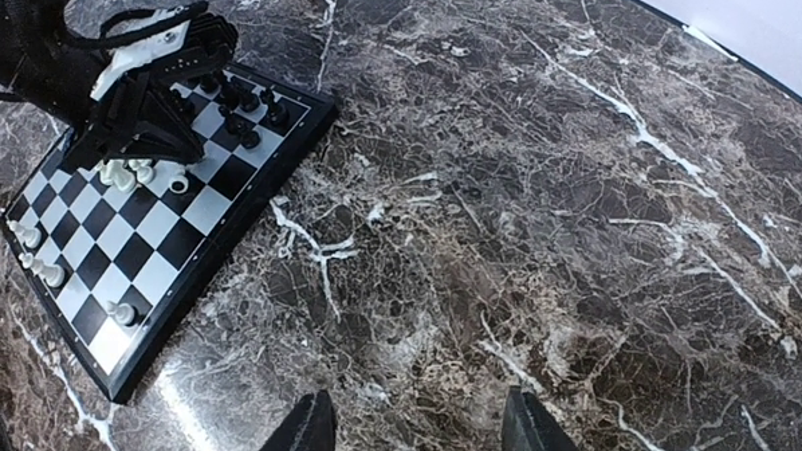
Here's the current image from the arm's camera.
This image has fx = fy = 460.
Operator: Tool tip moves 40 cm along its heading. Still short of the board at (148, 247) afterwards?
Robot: No
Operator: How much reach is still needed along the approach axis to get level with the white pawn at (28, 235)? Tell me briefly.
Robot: Roughly 19.9 cm.
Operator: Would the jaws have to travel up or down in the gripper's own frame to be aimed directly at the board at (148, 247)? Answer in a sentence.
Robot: Shift down.
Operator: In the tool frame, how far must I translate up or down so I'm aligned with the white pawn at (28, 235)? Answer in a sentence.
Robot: Move 9.2 cm down.
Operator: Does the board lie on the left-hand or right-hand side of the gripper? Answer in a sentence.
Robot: That's left.
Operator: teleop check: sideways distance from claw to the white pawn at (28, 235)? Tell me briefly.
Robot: Probably 35.5 cm to the left.
